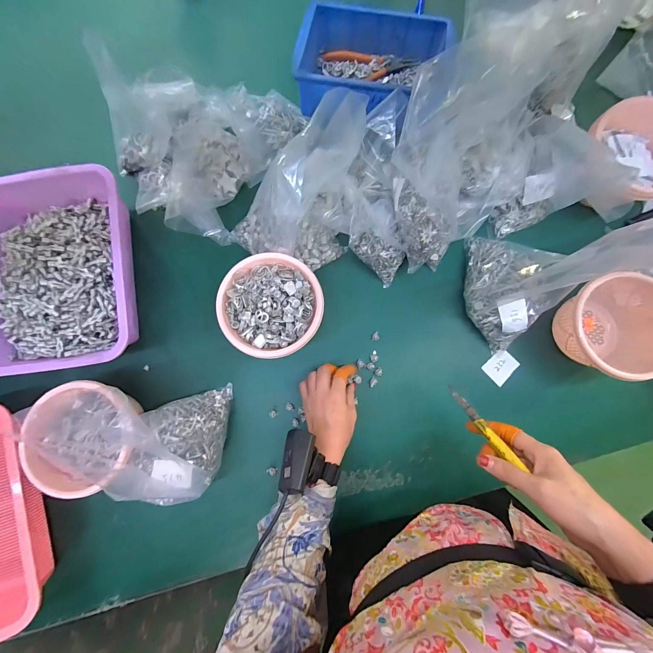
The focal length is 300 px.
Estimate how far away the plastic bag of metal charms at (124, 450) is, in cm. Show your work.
Edge pixels: (20, 440), (224, 446)
Real span ≈ 30.2 cm
Span in pixels = √((224 − 20)² + (446 − 440)²) = 204 px
Depth = focal length × real span / span in pixels = 300 × 30.2 / 204 = 44.4 cm
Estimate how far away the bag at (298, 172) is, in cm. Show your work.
Edge pixels: (348, 89), (253, 254)
Real span ≈ 30.3 cm
Span in pixels = √((348 − 253)² + (254 − 89)²) = 190 px
Depth = focal length × real span / span in pixels = 300 × 30.3 / 190 = 47.8 cm
